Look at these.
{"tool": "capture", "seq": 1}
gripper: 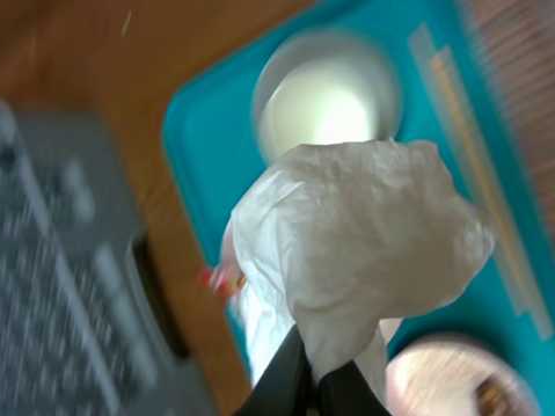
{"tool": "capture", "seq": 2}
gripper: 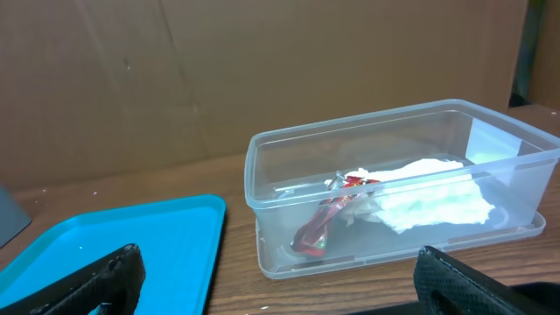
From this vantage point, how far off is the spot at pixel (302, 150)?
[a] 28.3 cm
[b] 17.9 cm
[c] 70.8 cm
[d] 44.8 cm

d

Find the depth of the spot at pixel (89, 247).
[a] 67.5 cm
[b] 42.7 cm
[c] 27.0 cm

b

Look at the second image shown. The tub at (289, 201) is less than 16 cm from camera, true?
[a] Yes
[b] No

b

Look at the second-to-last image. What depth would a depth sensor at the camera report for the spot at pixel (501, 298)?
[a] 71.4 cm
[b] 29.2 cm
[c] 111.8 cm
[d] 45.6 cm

b

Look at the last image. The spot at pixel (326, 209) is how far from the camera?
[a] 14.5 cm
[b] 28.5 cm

b

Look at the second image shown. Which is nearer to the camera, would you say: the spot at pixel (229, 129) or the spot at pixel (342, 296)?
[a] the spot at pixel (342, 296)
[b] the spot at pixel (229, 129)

a

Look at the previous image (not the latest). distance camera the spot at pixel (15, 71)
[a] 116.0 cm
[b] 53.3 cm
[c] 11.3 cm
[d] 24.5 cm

b

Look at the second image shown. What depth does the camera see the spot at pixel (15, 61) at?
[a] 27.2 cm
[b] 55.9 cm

b

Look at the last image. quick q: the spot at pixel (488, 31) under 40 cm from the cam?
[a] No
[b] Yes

a

